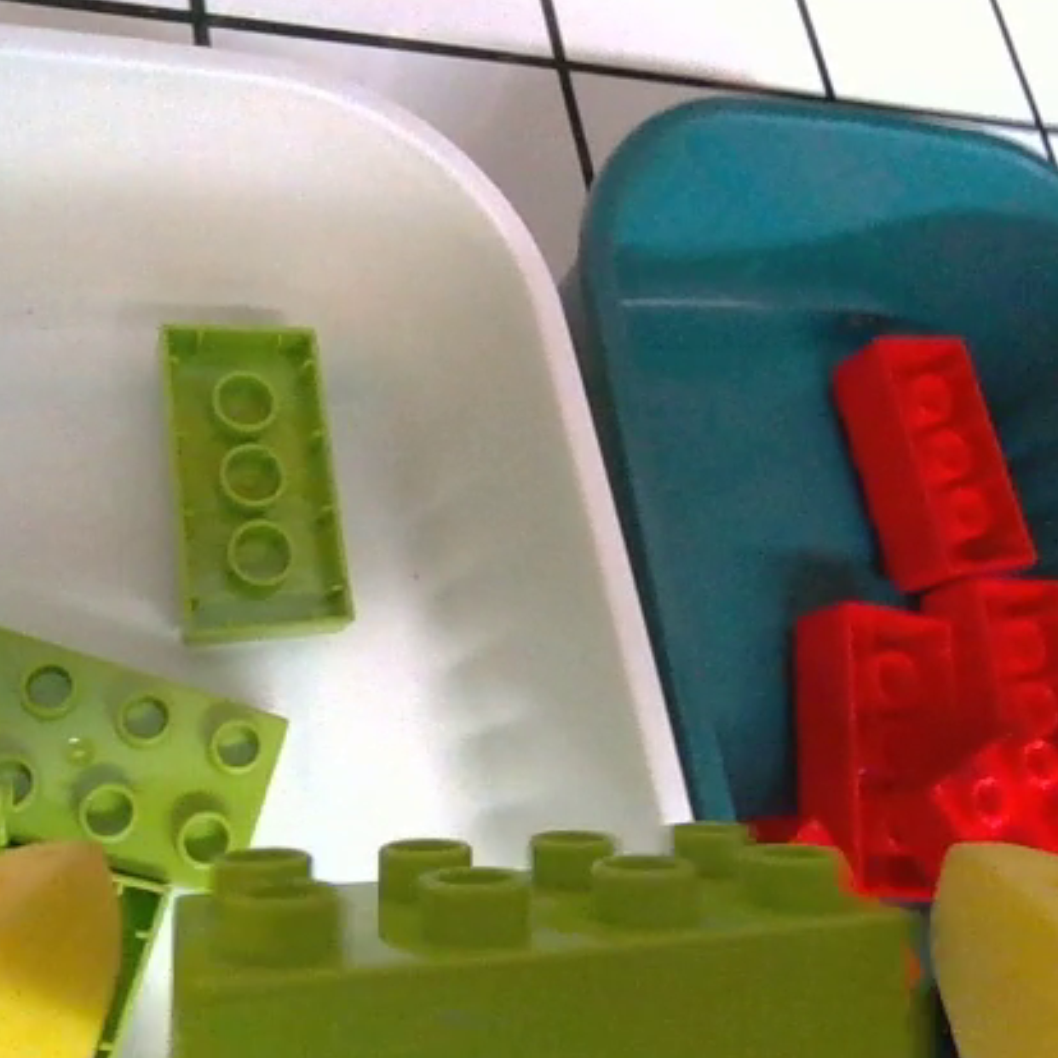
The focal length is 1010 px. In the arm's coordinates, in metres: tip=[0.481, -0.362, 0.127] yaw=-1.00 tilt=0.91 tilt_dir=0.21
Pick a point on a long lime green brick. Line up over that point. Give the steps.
Long lime green brick: pixel (553, 980)
Spot straight below the gripper: (521, 892)
Offset right in the picture ≈ -0.002 m
Offset up in the picture ≈ -0.007 m
Picture right, in the arm's axes = (cos(yaw), sin(yaw)) = (cos(-1.00), sin(-1.00)) = (0.540, -0.841)
Picture up, in the arm's axes = (-sin(yaw), cos(yaw)) = (0.841, 0.540)
Move = offset right × picture right + offset up × picture up = -0.002 × (0.540, -0.841) + (-0.007) × (0.841, 0.540) = (-0.007, -0.002) m
Goal = tip + move = (0.481, -0.362) + (-0.007, -0.002) = (0.474, -0.364) m
Length of the move = √((-0.007)² + (-0.002)²) = 0.007 m
Already lined up (within 0.02 m)? 0.007 < 0.02, so yes
